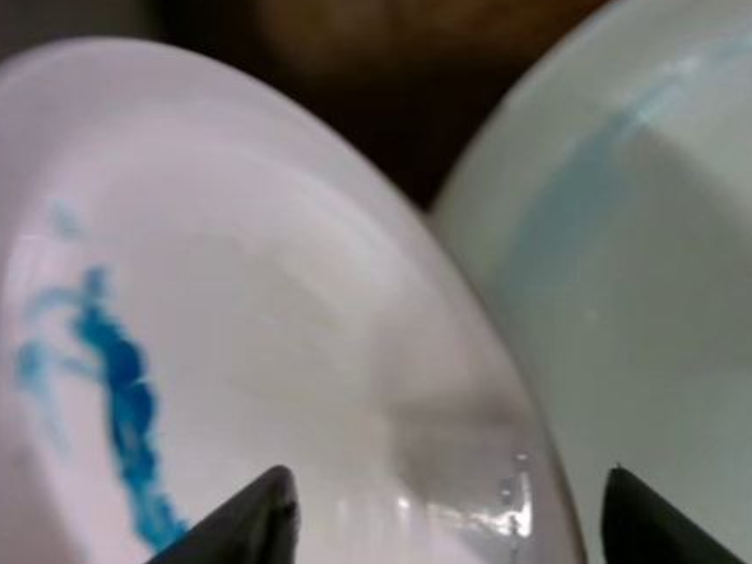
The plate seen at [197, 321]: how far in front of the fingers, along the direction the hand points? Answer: 53 millimetres
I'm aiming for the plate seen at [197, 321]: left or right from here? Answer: Left
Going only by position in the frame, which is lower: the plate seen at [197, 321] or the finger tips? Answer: The finger tips
